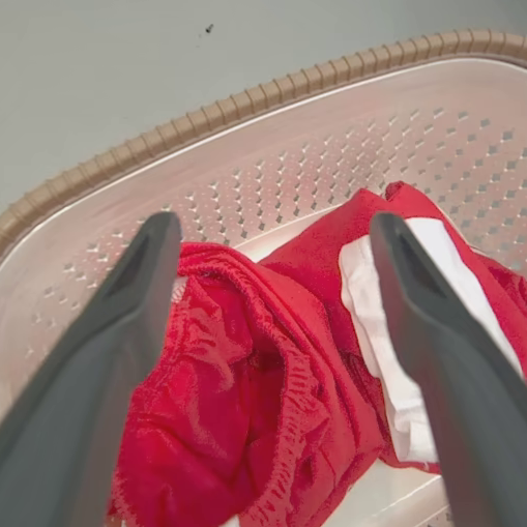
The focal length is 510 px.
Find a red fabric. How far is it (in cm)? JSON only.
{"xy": [252, 373], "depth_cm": 22.0}
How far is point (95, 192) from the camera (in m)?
0.194
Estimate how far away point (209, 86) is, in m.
0.380
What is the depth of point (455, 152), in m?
0.281
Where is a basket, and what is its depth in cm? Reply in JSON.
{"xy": [252, 98], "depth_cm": 20.3}
